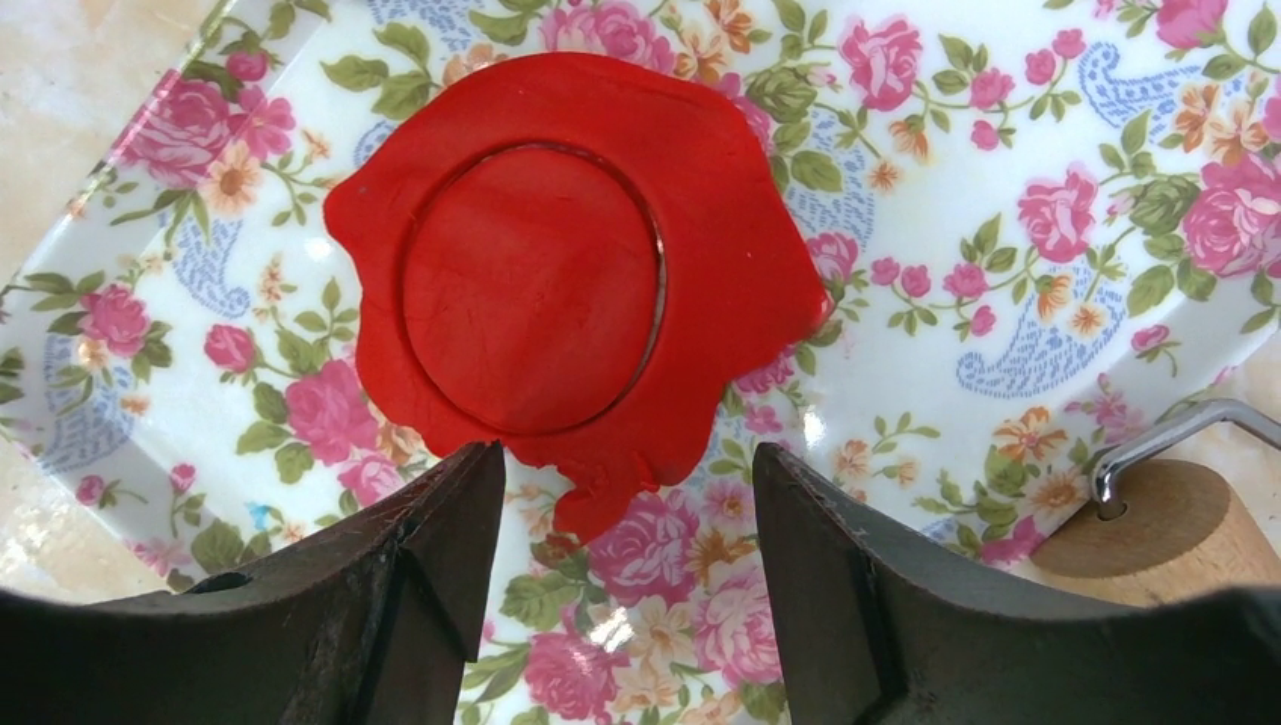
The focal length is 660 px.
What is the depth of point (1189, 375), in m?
0.15
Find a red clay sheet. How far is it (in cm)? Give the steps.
Location: (740, 289)
Edge pixels: (411, 426), (741, 112)
Span in pixels = √((741 − 411)² + (426 − 112)²) = 456 px
Physical span ≈ 10.6 cm
Depth = focal length × physical span / span in pixels = 660 × 10.6 / 456 = 15.3 cm
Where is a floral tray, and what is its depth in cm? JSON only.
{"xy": [967, 227], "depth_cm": 14.7}
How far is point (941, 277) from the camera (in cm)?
14.9
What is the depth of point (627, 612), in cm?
16.3
